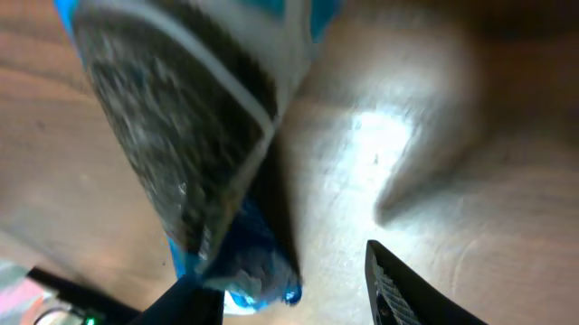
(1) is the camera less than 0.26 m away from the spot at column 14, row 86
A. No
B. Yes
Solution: B.
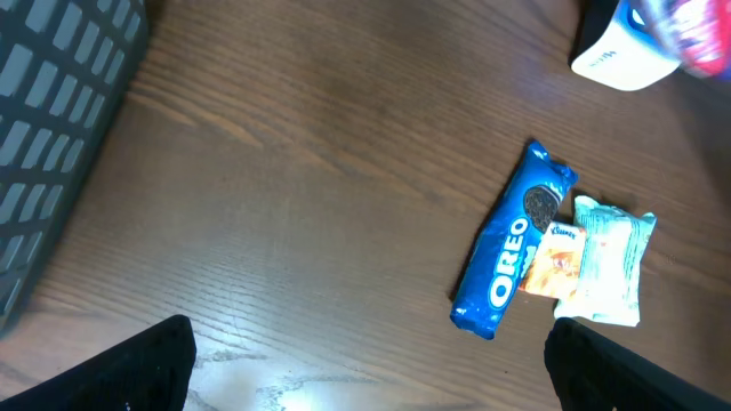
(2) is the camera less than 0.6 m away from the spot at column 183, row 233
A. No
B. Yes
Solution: B.
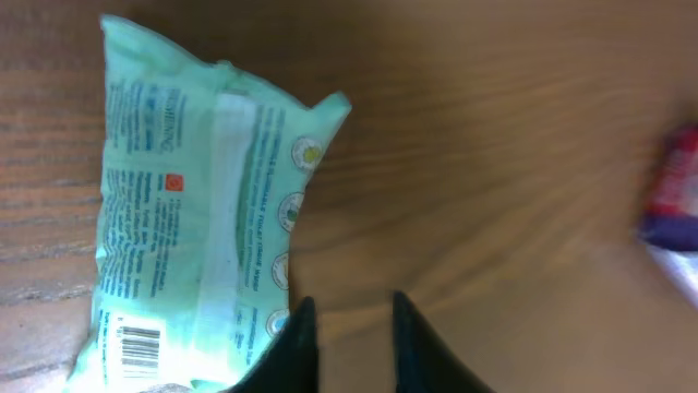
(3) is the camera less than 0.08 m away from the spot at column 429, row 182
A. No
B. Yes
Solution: A.
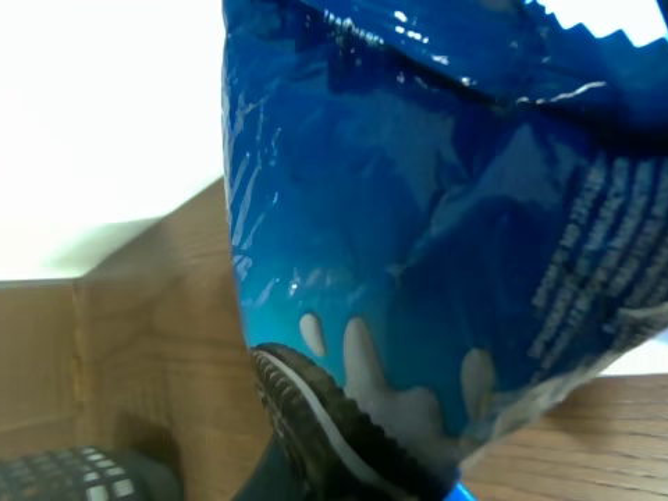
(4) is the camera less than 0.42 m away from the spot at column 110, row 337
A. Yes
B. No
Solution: B.
